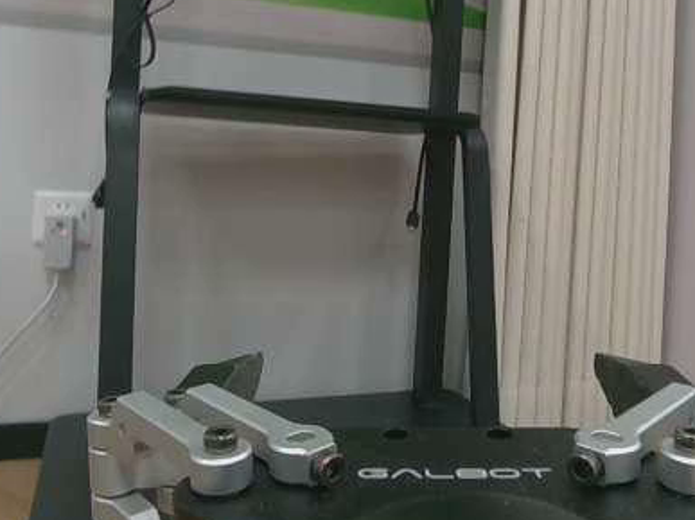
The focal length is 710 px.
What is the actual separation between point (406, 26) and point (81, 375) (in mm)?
826

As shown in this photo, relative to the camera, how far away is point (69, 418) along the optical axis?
1.142m

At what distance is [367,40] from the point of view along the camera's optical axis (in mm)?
1249

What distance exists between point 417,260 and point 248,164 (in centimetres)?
36.3

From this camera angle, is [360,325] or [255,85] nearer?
[255,85]

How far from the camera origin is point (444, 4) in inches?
46.02

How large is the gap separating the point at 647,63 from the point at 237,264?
0.832 m

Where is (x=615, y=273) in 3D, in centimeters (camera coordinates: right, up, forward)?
(50.2, -2.6, 129.1)

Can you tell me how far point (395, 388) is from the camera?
53.59 inches

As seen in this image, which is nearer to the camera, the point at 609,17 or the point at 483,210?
the point at 483,210

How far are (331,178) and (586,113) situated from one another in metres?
0.476

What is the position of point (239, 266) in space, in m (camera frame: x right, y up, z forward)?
(-0.184, -0.010, 1.246)

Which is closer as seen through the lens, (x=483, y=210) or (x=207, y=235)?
(x=483, y=210)

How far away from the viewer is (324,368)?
4.317 ft

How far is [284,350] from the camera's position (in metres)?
1.290

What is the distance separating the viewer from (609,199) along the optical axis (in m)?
1.266

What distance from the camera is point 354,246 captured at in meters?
1.299
